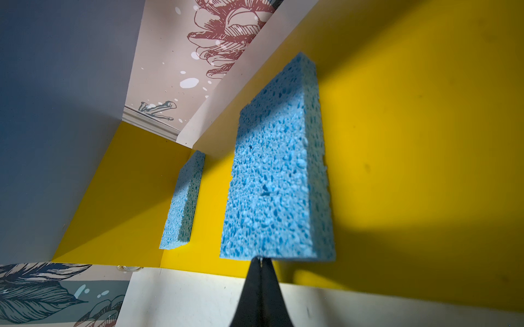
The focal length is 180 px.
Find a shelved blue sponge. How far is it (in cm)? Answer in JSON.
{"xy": [277, 175], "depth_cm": 9.8}
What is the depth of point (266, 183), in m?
0.103
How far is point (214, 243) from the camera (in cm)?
16.7
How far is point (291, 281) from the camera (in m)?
0.094
